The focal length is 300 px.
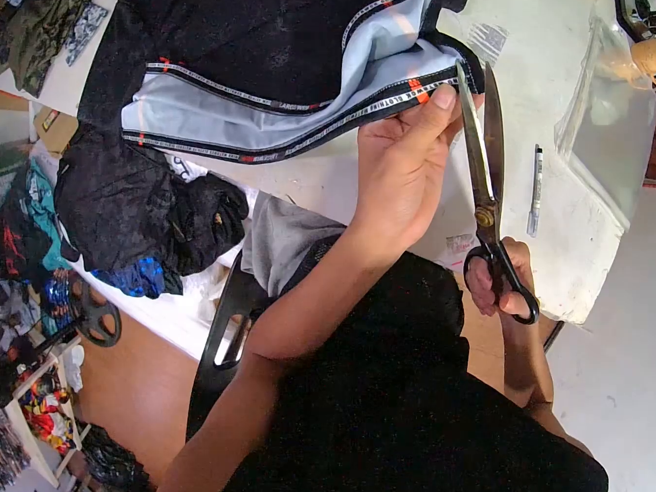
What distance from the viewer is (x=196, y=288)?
1100 millimetres

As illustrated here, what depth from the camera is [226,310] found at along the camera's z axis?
549 mm

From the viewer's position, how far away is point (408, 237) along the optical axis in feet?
0.723

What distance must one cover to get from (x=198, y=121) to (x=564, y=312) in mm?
674

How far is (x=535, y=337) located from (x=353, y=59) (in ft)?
1.172

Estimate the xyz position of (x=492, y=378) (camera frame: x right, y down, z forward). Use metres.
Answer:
(0.236, 0.196, 0.362)

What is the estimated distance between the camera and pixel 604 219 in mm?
380

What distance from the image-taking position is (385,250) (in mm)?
223

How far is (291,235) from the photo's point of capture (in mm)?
430

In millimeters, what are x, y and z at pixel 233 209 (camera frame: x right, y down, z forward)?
(-343, -131, 1047)

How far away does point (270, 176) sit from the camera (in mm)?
371

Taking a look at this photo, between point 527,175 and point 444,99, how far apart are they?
0.304m

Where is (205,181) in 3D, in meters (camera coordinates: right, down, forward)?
(-0.448, -0.233, 1.018)

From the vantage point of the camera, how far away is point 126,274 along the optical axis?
3.356 feet

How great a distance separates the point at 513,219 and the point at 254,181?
37.1 cm

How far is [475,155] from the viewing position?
0.175 meters
